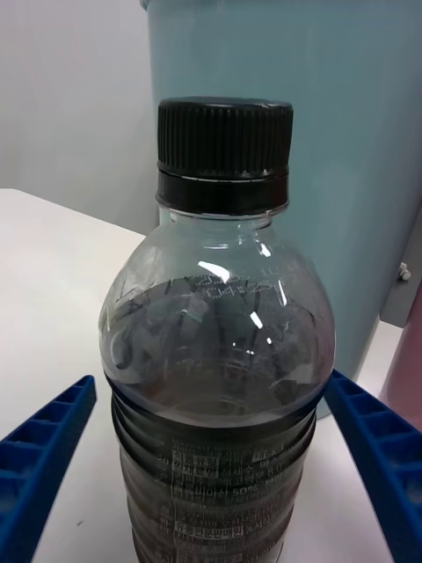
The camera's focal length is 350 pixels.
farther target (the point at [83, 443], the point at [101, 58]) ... The point at [101, 58].
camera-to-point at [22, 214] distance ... 53.7 centimeters.
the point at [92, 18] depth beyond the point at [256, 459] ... 111.1 centimeters.
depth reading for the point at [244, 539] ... 10.7 centimeters.
